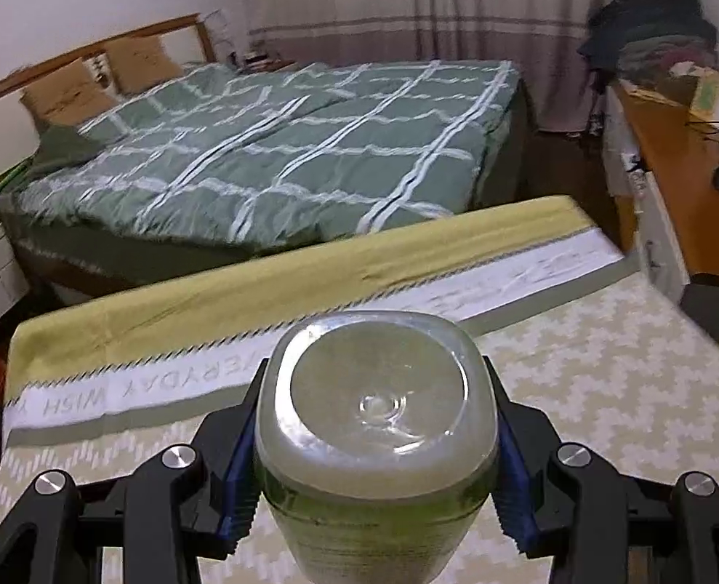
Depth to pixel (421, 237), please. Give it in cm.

Depth: 43.6 centimetres.

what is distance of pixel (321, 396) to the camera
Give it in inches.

Looks like 3.5 inches.

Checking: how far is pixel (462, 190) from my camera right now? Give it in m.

The camera is 0.926 metres from pixel (462, 190).

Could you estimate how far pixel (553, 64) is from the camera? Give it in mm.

The depth is 2426 millimetres.

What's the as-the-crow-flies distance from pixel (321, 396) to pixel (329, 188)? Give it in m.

Approximately 0.904 metres.

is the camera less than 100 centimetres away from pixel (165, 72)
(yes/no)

no

